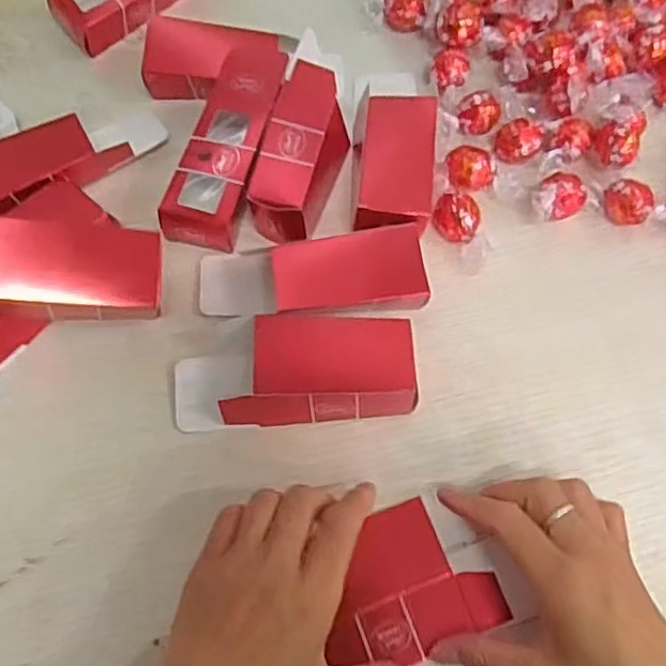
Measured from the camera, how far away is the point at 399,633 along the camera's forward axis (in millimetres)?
358

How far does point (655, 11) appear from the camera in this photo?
0.486 metres

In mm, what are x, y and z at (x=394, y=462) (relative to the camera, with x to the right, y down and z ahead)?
(36, 74, 392)

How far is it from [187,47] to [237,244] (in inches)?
5.71

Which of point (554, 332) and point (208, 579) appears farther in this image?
point (554, 332)

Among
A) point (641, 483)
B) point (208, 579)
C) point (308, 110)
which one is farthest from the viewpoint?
point (308, 110)

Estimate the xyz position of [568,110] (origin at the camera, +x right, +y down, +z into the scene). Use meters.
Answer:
(0.156, -0.147, 0.450)

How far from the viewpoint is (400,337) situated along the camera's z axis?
0.387 metres

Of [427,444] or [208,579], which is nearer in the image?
[208,579]

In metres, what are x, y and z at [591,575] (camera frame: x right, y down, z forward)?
(0.119, 0.111, 0.312)

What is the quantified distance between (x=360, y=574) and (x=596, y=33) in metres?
0.388

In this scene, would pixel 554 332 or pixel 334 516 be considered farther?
pixel 554 332

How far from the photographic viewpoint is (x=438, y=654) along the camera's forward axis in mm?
348

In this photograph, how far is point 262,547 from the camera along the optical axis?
0.322 m

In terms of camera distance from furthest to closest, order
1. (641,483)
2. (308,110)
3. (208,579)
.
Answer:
(308,110)
(641,483)
(208,579)

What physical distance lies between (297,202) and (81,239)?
4.97 inches

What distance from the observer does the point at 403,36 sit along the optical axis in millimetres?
514

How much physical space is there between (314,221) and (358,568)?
8.54 inches

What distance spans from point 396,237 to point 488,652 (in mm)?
231

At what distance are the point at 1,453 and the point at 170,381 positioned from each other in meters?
0.104

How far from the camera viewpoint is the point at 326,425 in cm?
39.9

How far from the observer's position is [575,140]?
0.459 metres

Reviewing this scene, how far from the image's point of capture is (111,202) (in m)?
0.464
